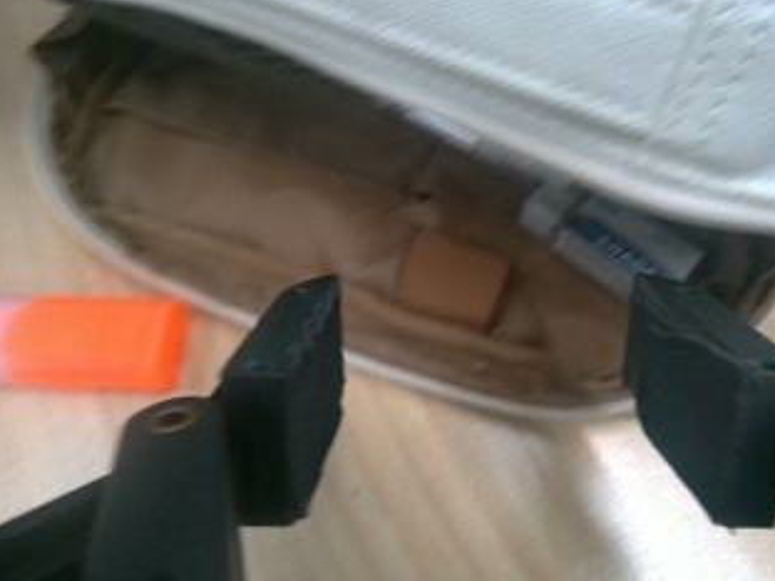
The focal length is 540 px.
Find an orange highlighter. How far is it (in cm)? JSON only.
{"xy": [58, 341], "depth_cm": 13.9}
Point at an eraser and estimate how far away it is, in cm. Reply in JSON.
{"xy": [455, 274], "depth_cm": 13.9}
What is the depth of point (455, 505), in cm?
13.0
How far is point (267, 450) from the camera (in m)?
0.069
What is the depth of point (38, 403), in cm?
14.5
